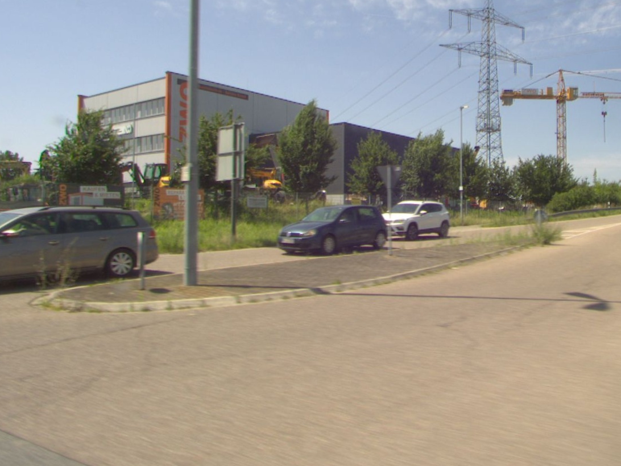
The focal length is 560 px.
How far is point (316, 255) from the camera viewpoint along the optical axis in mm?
17221

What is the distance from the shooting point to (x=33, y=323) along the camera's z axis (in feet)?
26.2

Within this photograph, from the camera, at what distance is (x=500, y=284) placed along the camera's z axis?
434 inches

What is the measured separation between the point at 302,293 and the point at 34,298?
4.28 metres

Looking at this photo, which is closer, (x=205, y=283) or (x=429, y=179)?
(x=205, y=283)

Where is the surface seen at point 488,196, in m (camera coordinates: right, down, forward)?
(20.09, -3.96, 60.66)

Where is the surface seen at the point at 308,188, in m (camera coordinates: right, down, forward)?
(-0.02, -2.93, 38.89)

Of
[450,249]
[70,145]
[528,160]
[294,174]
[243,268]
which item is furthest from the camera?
[528,160]

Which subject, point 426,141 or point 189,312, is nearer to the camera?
point 189,312

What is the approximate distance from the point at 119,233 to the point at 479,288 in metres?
7.48

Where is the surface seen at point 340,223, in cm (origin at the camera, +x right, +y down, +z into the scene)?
(97, -26, 1726)

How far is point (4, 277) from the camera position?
1090 cm

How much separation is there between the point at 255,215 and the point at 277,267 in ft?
86.9

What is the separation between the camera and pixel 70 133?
2888 centimetres

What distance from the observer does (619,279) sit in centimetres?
1183

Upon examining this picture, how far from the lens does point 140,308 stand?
8853 mm

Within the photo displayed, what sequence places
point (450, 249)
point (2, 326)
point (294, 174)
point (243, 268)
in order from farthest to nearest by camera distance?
point (294, 174)
point (450, 249)
point (243, 268)
point (2, 326)

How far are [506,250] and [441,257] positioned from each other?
3580 millimetres

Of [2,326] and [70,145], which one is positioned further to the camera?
[70,145]

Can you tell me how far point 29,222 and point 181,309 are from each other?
5082 millimetres

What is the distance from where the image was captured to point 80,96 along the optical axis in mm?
69178

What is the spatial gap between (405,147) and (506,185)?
1562cm

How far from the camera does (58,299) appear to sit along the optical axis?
9.23 m
